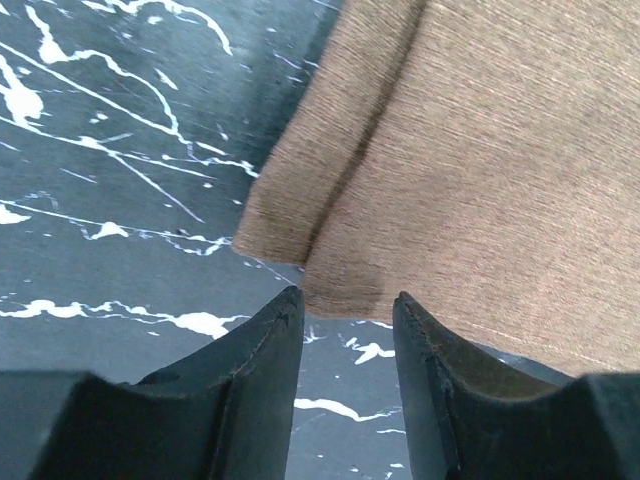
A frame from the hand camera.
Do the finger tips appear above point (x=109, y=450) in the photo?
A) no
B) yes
B
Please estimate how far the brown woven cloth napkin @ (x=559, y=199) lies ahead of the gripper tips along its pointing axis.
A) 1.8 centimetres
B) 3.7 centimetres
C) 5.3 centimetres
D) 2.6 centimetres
B
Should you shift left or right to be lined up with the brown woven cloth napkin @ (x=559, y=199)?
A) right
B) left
A
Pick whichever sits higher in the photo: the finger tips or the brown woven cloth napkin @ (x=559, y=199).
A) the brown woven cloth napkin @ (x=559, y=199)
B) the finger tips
A
